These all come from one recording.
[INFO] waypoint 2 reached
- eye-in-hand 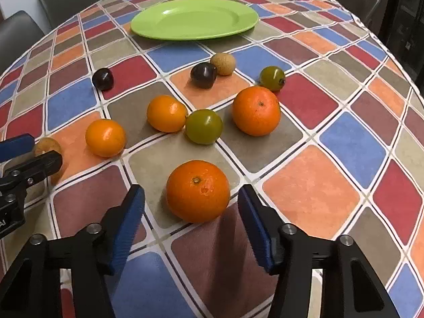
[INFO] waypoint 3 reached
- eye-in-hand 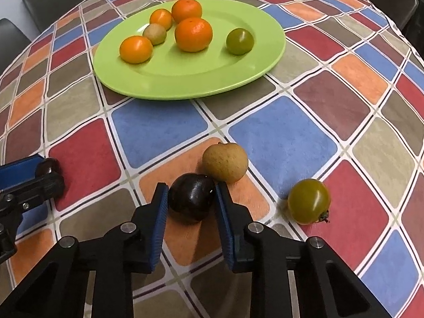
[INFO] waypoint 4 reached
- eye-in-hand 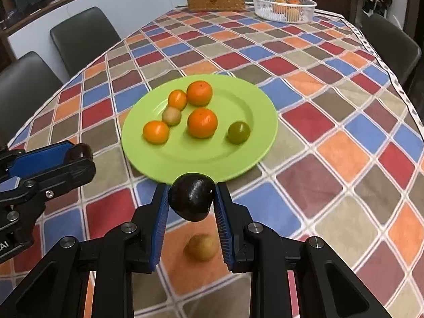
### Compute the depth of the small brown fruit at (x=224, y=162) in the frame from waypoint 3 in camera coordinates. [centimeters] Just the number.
11.8

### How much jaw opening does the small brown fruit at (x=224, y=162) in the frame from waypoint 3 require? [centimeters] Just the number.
2.8

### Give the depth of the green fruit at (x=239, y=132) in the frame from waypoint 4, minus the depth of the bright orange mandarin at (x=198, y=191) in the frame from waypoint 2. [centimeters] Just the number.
13.8

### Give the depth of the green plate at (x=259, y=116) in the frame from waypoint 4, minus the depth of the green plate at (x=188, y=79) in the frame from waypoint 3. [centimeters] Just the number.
10.0

